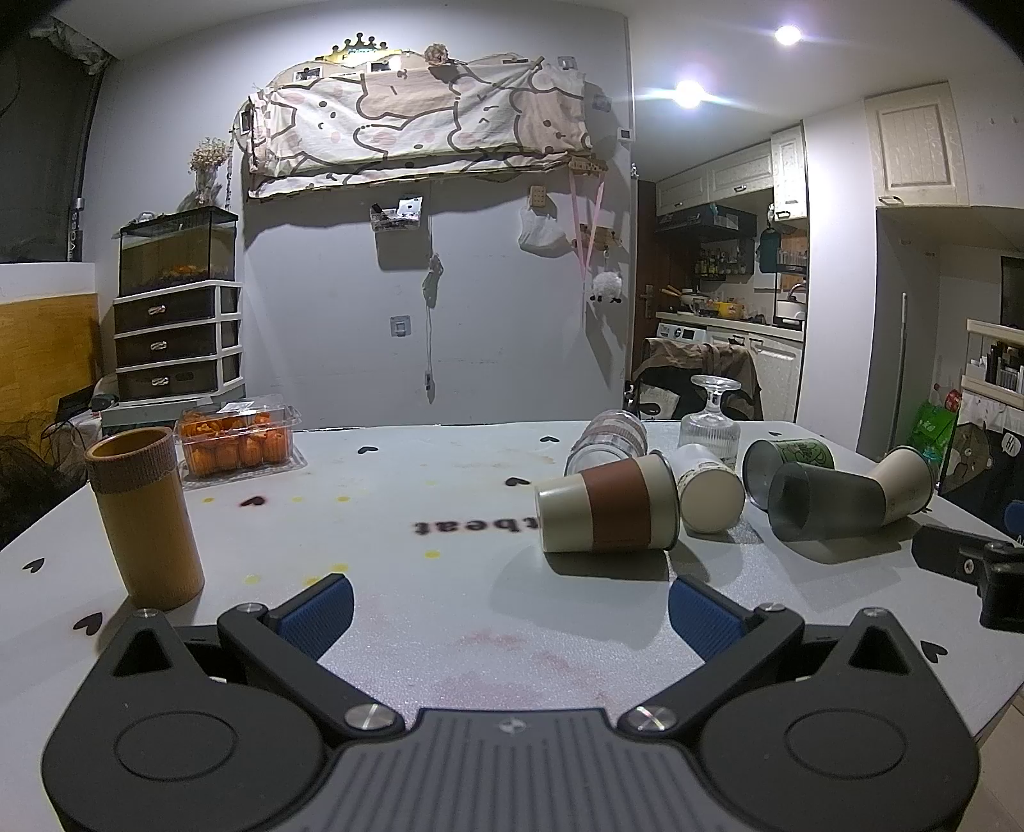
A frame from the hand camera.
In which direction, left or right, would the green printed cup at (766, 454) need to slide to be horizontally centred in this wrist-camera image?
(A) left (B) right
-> A
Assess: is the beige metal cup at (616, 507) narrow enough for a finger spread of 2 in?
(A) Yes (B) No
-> B
